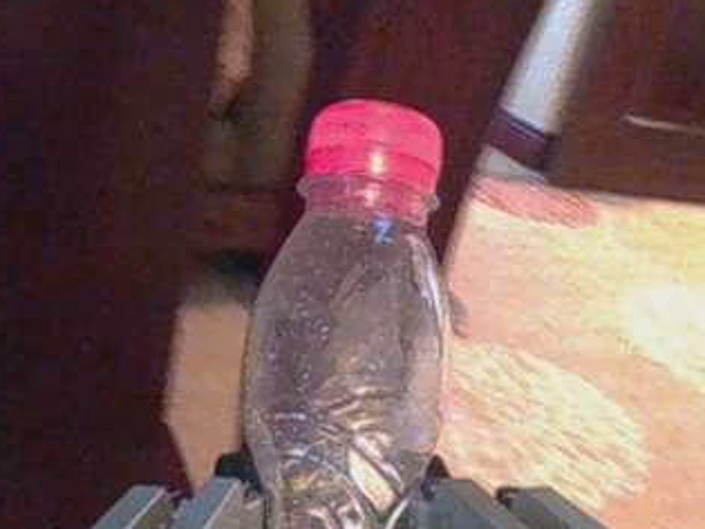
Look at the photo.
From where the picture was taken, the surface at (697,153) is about 7 feet away.
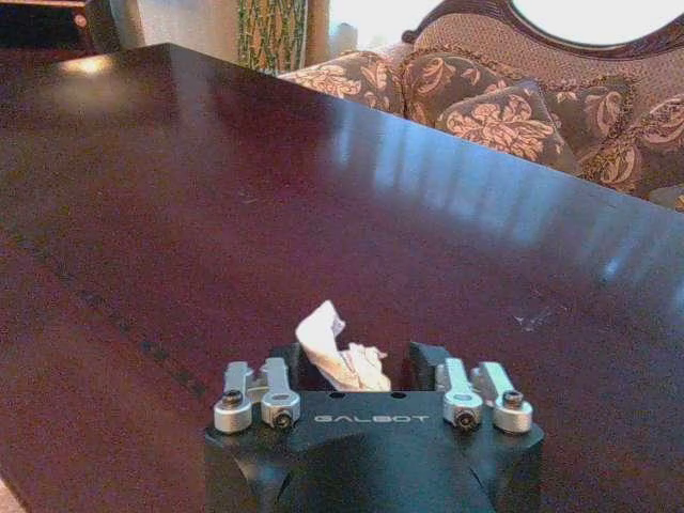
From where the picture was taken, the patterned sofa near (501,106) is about 4 feet away.
